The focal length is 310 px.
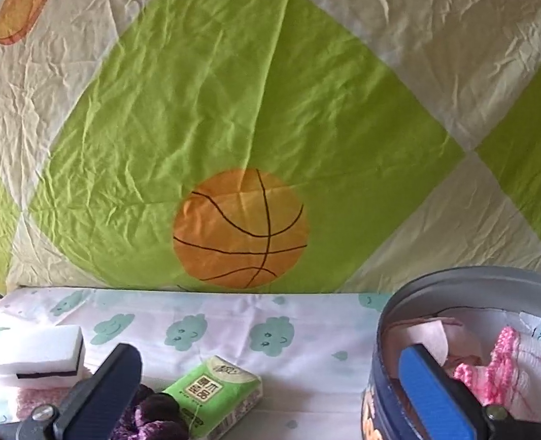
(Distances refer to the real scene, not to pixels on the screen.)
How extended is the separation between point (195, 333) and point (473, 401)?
0.931 ft

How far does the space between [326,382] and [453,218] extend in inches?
9.17

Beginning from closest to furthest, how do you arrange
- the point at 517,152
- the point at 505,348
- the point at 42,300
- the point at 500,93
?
the point at 505,348
the point at 500,93
the point at 517,152
the point at 42,300

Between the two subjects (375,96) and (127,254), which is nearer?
(375,96)

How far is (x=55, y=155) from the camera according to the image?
1.022 ft

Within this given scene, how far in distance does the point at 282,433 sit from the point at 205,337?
14.4 centimetres

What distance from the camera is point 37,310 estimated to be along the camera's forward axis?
1.145ft

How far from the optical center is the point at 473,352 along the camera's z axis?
19.0cm

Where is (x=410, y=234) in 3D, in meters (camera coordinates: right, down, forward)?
(0.159, 0.014, 0.327)

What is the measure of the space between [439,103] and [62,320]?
1.654ft

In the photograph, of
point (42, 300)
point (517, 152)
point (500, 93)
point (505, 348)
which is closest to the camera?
point (505, 348)

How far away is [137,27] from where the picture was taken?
26.3 centimetres

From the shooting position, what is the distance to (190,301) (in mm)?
363

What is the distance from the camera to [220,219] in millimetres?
316

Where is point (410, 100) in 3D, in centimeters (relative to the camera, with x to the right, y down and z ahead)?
(13.3, -11.8, 26.2)

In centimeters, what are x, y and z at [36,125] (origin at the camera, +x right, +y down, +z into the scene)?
(-29.7, -13.3, 30.2)

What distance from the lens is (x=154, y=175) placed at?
30.7 centimetres

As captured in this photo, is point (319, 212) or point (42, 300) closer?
point (319, 212)

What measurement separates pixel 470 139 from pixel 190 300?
14.68 inches

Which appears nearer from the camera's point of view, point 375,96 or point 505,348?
point 505,348

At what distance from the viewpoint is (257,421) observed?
0.187m

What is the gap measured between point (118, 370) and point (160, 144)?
0.832 feet

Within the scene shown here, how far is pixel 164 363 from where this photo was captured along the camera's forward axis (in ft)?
0.834
